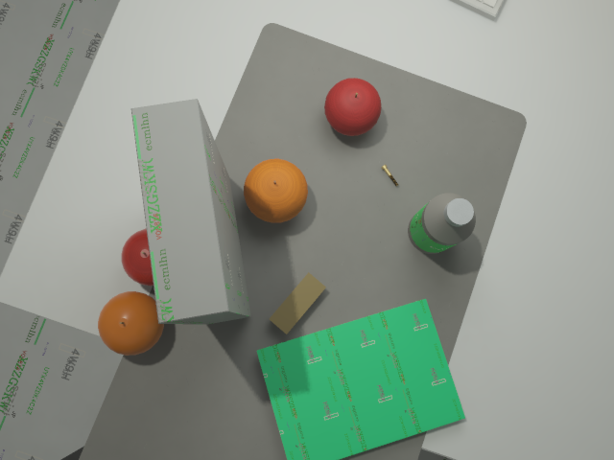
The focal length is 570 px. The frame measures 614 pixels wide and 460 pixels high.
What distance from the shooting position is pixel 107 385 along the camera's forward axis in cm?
145.1

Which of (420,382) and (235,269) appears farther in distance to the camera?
(420,382)

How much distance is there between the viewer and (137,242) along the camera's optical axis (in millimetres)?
685

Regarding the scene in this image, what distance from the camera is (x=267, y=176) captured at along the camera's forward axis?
693 millimetres

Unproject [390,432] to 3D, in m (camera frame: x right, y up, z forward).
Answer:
(0.104, -0.251, 0.702)

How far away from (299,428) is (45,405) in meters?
1.006

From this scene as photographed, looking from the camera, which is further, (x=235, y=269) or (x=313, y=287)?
(x=313, y=287)

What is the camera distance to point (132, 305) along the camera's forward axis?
0.670 metres

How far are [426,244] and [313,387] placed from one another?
0.228m

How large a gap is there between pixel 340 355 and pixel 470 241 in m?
0.233

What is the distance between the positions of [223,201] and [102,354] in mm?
1036

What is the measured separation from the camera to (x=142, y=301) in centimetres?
67.9

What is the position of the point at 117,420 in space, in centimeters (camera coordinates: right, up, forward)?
(-23.7, -23.8, 71.1)

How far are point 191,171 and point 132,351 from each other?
0.288 meters

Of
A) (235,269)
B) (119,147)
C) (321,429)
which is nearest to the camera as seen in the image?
(235,269)

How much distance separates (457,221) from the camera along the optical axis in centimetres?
62.7

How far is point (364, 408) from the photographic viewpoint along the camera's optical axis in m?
0.706

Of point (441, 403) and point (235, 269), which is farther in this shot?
point (441, 403)

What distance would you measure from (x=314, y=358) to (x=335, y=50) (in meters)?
0.427

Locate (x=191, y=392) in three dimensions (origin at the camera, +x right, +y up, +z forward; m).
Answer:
(-0.146, -0.206, 0.719)

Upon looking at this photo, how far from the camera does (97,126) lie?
775 mm

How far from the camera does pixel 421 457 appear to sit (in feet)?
4.736

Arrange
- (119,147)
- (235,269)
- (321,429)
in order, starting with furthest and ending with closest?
(119,147) > (321,429) > (235,269)
